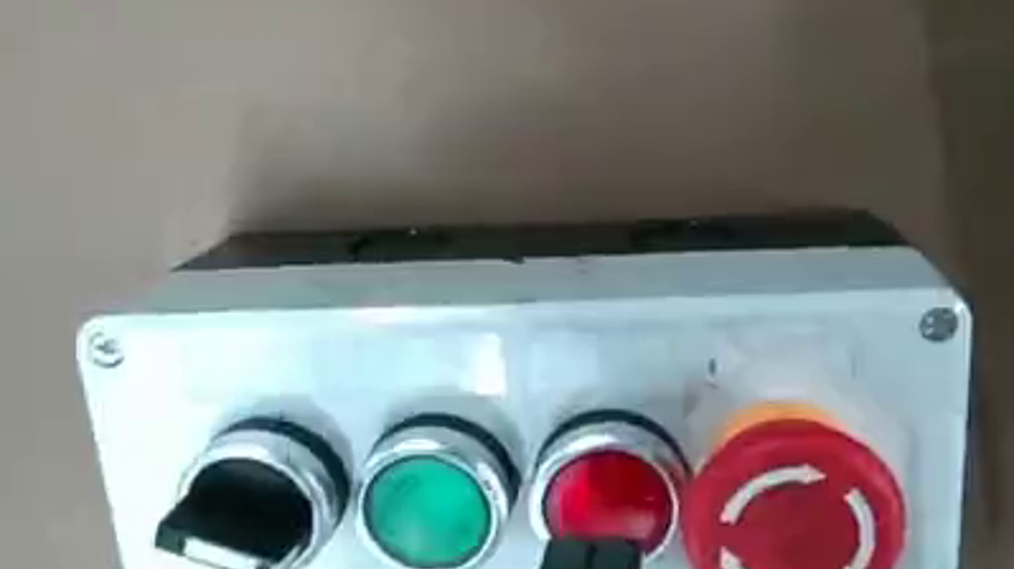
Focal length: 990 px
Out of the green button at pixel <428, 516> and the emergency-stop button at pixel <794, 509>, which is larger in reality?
the emergency-stop button

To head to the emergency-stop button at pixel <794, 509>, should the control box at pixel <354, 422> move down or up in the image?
down

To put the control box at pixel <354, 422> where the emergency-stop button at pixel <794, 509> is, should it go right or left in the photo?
right

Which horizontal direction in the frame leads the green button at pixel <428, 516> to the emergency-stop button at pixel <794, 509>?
right

